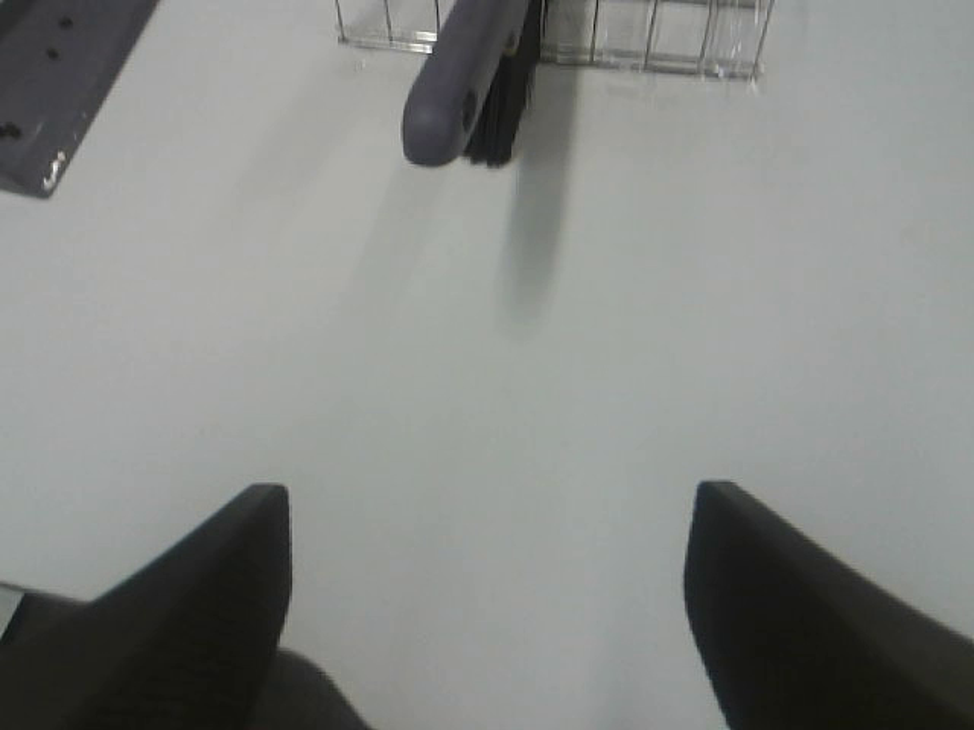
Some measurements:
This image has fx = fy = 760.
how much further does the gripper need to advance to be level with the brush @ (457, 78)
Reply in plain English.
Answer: In the gripper's forward direction, the gap from the tips to the brush @ (457, 78) measures 23.6 cm.
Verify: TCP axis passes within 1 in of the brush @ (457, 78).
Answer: nope
